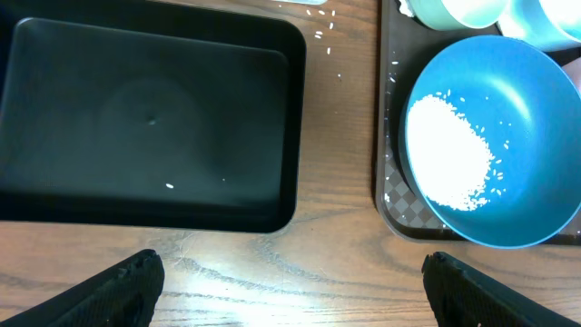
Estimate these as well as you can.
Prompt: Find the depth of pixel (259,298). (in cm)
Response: Its depth is about 27.2 cm.

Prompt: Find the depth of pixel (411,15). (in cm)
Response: Its depth is about 30.9 cm.

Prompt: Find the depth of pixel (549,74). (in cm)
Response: Its depth is about 29.3 cm.

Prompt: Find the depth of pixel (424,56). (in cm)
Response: Its depth is about 31.8 cm.

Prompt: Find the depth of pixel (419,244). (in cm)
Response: Its depth is about 30.2 cm.

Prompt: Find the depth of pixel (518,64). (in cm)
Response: Its depth is about 29.8 cm.

